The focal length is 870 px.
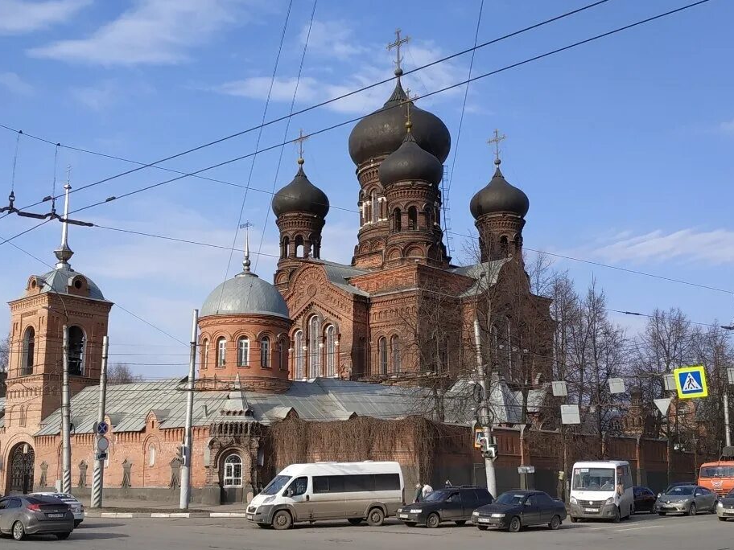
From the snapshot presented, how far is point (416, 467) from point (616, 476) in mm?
9929

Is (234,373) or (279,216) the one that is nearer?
(234,373)

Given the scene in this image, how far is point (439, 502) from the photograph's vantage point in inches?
1006

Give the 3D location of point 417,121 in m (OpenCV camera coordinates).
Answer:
(3.16, -9.71, 55.35)

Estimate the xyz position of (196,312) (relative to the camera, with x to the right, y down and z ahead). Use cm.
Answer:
(-654, 144, 3339)

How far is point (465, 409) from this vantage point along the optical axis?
124ft

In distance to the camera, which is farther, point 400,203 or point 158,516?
point 400,203

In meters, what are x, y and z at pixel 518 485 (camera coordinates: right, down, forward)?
(6.97, 9.67, 40.29)

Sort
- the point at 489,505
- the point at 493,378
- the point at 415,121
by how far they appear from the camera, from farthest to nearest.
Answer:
the point at 415,121 > the point at 493,378 > the point at 489,505

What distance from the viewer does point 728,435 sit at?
4485 cm

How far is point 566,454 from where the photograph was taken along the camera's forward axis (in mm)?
37078

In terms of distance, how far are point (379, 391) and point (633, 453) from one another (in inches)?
563

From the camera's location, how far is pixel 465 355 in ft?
122

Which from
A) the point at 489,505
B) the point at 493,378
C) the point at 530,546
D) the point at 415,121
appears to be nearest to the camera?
the point at 530,546

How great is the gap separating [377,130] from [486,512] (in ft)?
120

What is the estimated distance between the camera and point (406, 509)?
83.5 ft

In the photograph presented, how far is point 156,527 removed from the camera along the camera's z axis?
2436 cm

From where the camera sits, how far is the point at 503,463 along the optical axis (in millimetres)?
39592

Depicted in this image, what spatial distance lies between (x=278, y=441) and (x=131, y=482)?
7.95 metres

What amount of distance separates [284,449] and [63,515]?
63.5ft

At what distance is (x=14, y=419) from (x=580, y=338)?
30.4m

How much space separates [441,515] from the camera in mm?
25483

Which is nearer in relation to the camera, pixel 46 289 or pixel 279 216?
pixel 46 289
